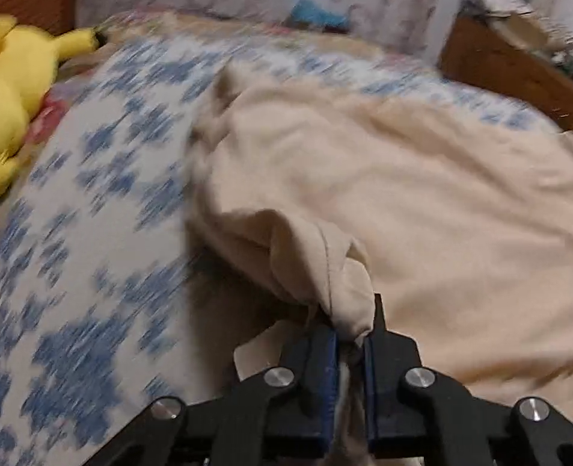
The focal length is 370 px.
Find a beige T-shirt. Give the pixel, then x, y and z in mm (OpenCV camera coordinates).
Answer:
(441, 205), at (112, -20, 253)

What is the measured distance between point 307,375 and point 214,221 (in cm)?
11.0

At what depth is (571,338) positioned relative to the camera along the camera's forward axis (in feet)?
0.58

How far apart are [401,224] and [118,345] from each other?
0.590ft

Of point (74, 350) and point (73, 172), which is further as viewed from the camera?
point (73, 172)

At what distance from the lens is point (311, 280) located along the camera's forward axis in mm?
116

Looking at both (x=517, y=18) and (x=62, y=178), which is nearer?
(x=62, y=178)

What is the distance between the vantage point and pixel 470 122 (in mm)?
372

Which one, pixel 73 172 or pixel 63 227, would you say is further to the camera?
pixel 73 172

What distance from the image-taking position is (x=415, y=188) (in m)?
0.26

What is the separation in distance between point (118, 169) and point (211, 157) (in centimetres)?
7.6

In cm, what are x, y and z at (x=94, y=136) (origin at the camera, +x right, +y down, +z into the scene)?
(-15.6, -7.2, 26.0)

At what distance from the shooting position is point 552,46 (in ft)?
4.42

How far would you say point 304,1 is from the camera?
5.991 ft

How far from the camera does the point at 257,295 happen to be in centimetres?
19.2

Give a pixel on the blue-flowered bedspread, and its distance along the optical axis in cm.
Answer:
(74, 242), 19.2 cm

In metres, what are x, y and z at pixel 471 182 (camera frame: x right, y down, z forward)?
(0.158, -0.043, 0.287)

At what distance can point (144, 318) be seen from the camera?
0.561ft

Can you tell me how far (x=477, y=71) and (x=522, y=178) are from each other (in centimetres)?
192.3
